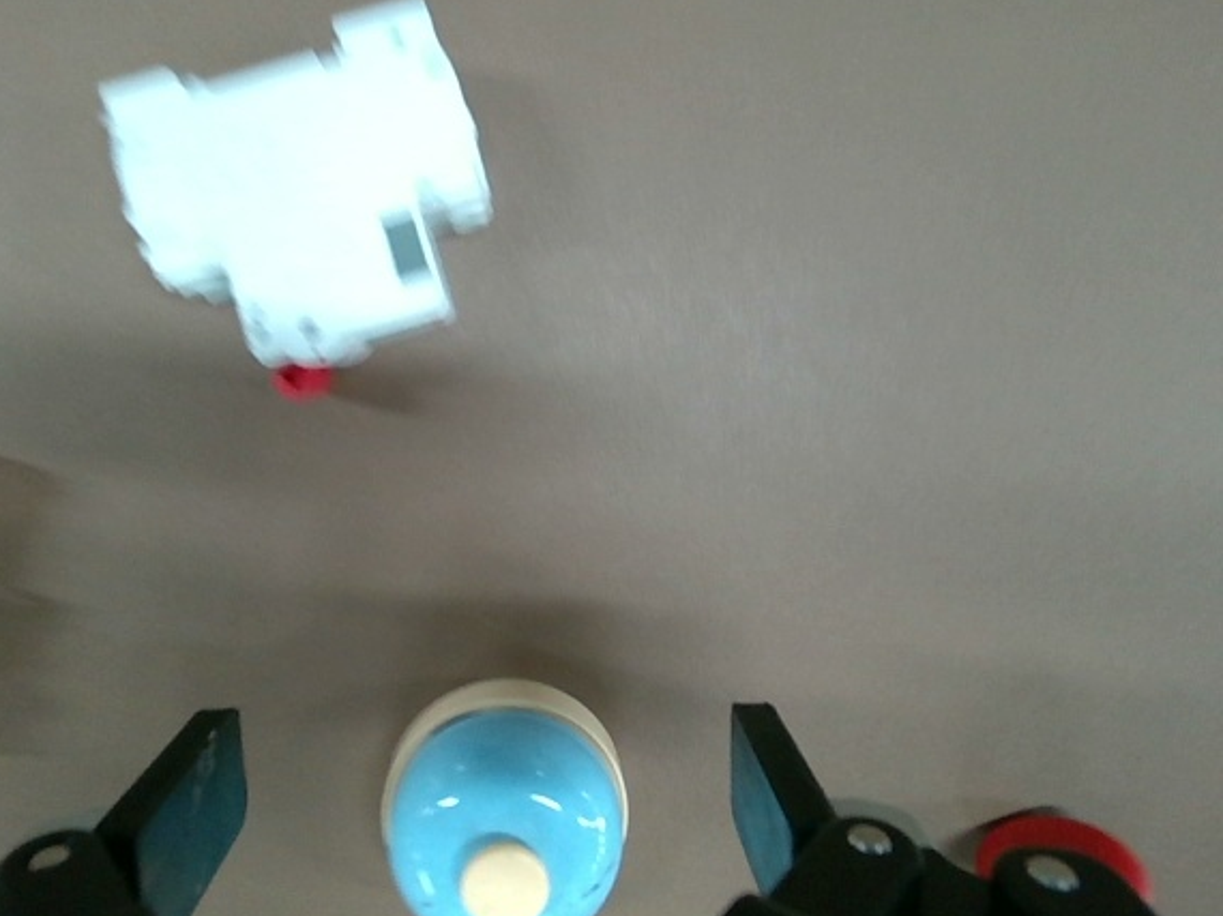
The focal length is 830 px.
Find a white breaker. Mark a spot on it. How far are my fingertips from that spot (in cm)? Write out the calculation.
Where the fingertips would meet: at (486, 721), depth: about 16.4 cm
White breaker: at (295, 185), depth: about 17.9 cm
Ahead = object depth - fingertip depth = 17.9 - 16.4 = 1.5 cm
Right of the fingertips: about -4.2 cm
Down from the fingertips: about -11.0 cm
Total distance = sqrt(ahead^2 + right^2 + down^2) = sqrt(1.5^2 + (-4.2)^2 + (-11.0)^2) = 11.9 cm
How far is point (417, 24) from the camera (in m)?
0.178
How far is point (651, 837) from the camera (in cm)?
22.8
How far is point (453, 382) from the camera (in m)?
0.218
